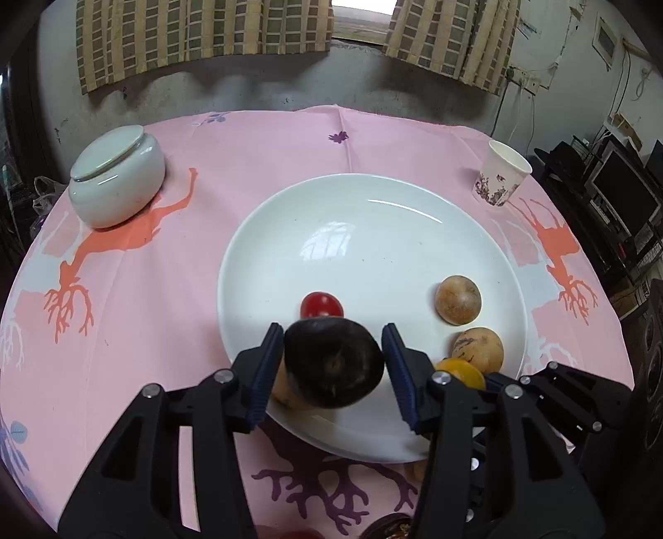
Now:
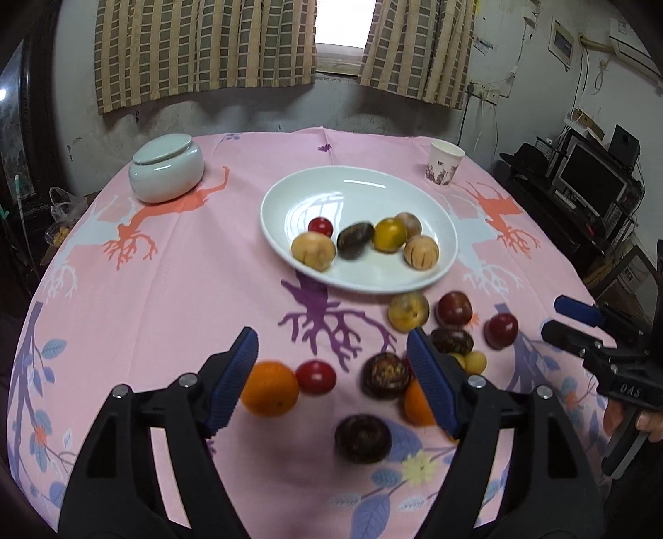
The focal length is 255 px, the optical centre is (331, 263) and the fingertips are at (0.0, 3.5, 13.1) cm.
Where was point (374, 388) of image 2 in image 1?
out of view
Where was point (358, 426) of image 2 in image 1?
out of view
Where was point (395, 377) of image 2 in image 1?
out of view
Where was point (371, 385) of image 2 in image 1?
out of view
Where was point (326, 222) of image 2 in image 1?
[330, 305]
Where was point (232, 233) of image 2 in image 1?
[183, 299]
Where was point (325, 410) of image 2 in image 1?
out of view
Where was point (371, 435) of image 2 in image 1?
out of view
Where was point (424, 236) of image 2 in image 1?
[489, 334]
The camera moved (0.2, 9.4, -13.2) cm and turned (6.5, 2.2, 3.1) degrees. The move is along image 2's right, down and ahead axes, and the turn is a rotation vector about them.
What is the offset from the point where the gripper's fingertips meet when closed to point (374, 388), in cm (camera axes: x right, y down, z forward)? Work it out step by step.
Match in image 1: out of view, so can't triangulate
Estimated depth ≈ 18.1 cm
Right of the camera ≈ 3.4 cm
Down from the camera ≈ 9.8 cm
Offset = (right, down, depth) − fingertips = (3.4, 9.8, 18.1) − (0.0, 3.5, 13.1) = (3.4, 6.3, 5.0) cm
Between the fingers? no
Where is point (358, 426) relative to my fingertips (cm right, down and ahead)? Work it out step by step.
Match in image 1: out of view, so can't triangulate
Estimated depth ≈ 15.8 cm
Right of the camera ≈ 2.0 cm
Down from the camera ≈ 12.0 cm
Offset = (right, down, depth) − fingertips = (2.0, 12.0, 15.8) − (0.0, 3.5, 13.1) = (2.0, 8.5, 2.7) cm
Between the fingers? no
